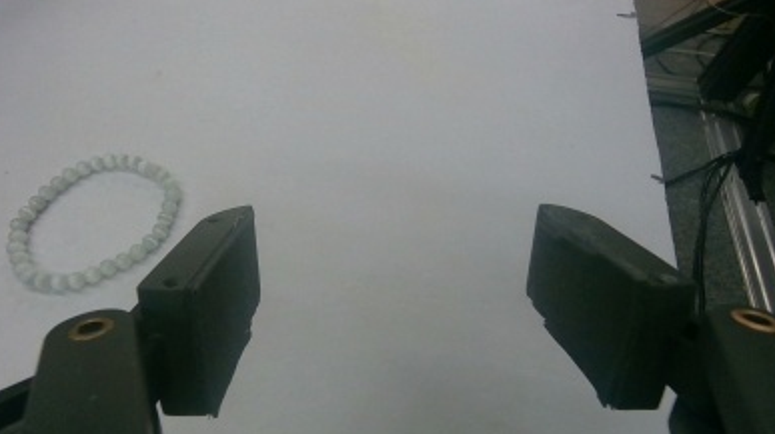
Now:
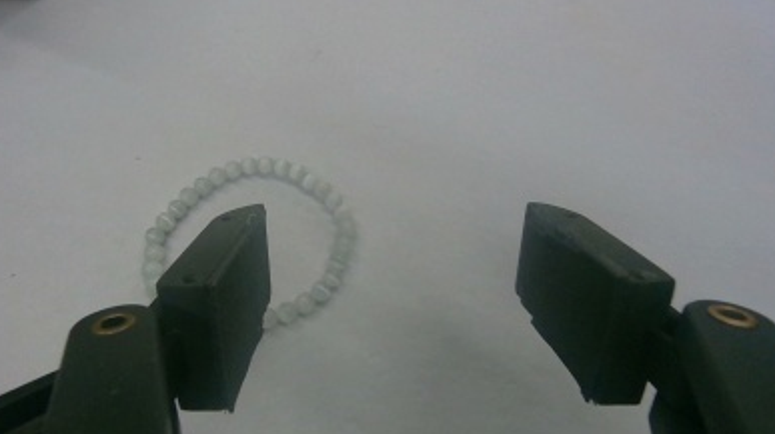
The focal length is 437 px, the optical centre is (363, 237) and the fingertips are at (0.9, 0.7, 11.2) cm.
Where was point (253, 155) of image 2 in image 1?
[99, 154]
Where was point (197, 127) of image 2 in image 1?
[54, 141]
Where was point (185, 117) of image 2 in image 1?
[44, 135]
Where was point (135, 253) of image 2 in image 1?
[1, 238]
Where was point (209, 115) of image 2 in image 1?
[64, 131]
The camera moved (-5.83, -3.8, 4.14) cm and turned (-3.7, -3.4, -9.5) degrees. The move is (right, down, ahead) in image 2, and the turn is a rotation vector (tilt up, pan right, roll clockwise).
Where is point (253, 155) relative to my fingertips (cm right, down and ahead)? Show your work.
In image 1: (99, 154)
Lens distortion: small
With the camera's turn undone = (99, 154) rotated by (3.7, 3.4, 9.5) degrees = (148, 88)
Disparity in x = 148 - 253 = -105 px
Pixels from centre = 148 - 363 = -215 px
Depth = (focal length * move right - pixels from centre * move ahead) / disparity = (437 * (-5.83) - (-215) * 4.14) / (-105) = (-2547.71 - (-890.1)) / (-105) = -1657.61 / (-105) = 15.8 cm
Right of the camera = (x - centre x) * depth / focal length = (253 - 363) * 15.8 / 437 = -4.0 cm
Down from the camera = (y - centre y) * depth / focal length = (155 - 237) * 15.8 / 437 = -3.0 cm
From the fingertips = (right, down, depth) - fingertips = (-4.0, -3.0, 15.8) - (0.9, 0.7, 11.2) = (-4.9, -3.7, 4.6) cm
Between the fingers? no
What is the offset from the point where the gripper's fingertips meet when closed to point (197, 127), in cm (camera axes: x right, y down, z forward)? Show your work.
In image 1: (54, 141)
Lens distortion: small
With the camera's turn undone = (54, 141) rotated by (3.7, 3.4, 9.5) degrees = (107, 68)
Disparity in x = 107 - 197 = -90 px
Pixels from centre = 107 - 363 = -256 px
Depth = (focal length * move right - pixels from centre * move ahead) / disparity = (437 * (-5.83) - (-256) * 4.14) / (-90) = (-2547.71 - (-1059.84)) / (-90) = -1487.87 / (-90) = 16.5 cm
Right of the camera = (x - centre x) * depth / focal length = (197 - 363) * 16.5 / 437 = -6.3 cm
Down from the camera = (y - centre y) * depth / focal length = (127 - 237) * 16.5 / 437 = -4.2 cm
From the fingertips = (right, down, depth) - fingertips = (-6.3, -4.2, 16.5) - (0.9, 0.7, 11.2) = (-7.2, -4.9, 5.3) cm
Between the fingers? no
